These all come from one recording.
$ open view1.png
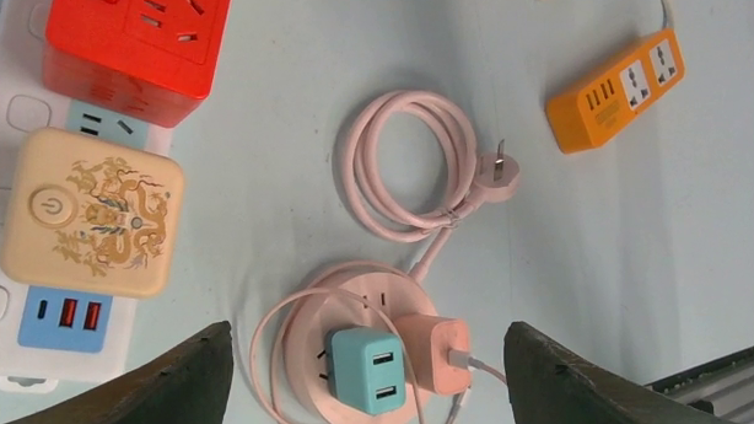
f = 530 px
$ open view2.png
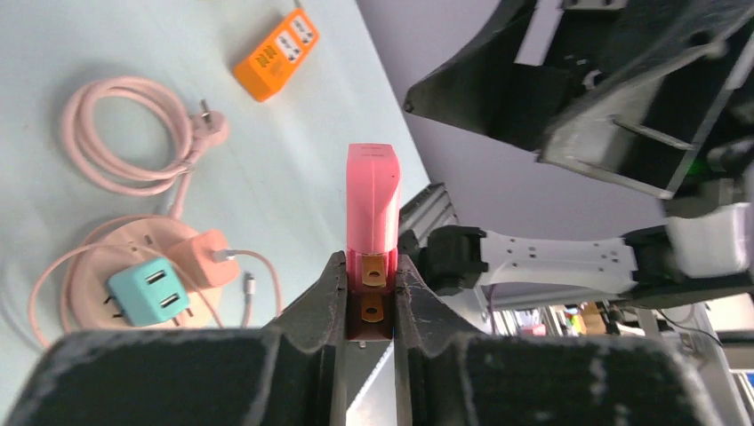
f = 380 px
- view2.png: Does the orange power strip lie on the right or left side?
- Left
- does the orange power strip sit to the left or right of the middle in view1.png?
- Right
